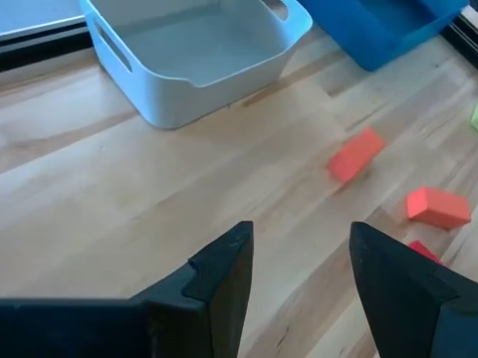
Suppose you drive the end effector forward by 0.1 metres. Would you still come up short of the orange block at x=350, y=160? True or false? true
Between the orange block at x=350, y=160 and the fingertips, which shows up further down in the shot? the fingertips
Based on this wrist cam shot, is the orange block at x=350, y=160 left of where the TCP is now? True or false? false
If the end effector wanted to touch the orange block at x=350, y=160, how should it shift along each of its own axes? right by 0.064 metres, down by 0.038 metres and forward by 0.227 metres
